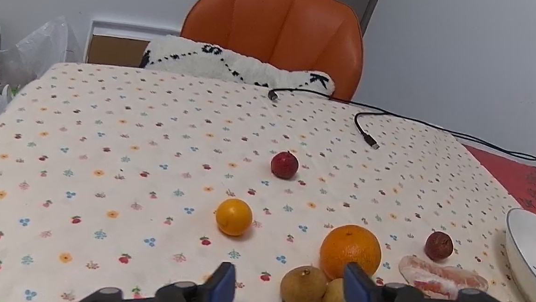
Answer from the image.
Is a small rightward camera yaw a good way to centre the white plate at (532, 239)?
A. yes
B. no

A.

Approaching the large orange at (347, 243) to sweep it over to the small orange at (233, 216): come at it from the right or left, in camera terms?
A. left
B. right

B.

